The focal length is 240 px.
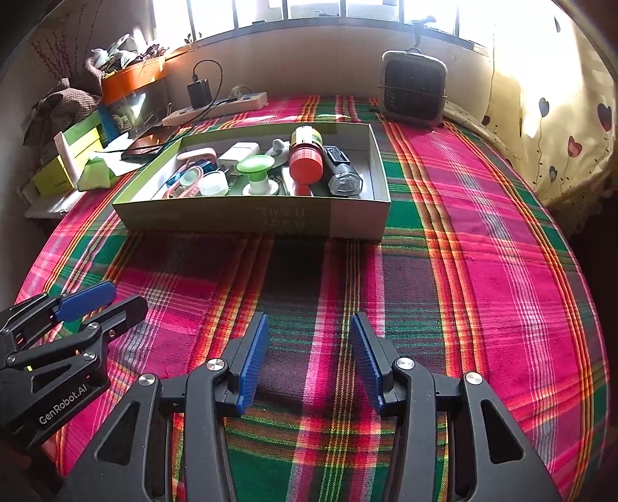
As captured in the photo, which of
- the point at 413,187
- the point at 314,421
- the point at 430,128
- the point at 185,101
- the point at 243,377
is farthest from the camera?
the point at 185,101

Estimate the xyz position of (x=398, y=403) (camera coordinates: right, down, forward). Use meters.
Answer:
(0.030, 0.047, 0.063)

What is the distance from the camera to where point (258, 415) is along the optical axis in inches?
3.88

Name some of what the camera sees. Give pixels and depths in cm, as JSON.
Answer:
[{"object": "red bottle", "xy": [305, 161], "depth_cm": 17.5}, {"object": "plaid cloth", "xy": [482, 251], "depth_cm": 15.5}]

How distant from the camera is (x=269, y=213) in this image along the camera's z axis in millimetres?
158

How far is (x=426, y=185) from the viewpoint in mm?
213

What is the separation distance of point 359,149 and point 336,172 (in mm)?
91

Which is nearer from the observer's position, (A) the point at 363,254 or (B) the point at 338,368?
(B) the point at 338,368

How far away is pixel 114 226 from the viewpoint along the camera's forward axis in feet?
0.678

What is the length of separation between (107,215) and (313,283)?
0.937ft

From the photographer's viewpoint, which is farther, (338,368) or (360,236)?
(360,236)

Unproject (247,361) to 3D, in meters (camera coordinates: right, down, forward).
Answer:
(-0.022, 0.038, 0.081)

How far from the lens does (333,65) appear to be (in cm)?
43.7

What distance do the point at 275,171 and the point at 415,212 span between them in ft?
0.473

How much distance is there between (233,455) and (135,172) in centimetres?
39.8

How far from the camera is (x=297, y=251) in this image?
16.5 cm

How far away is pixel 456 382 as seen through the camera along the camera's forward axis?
66 mm

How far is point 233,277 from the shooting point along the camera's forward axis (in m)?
0.154
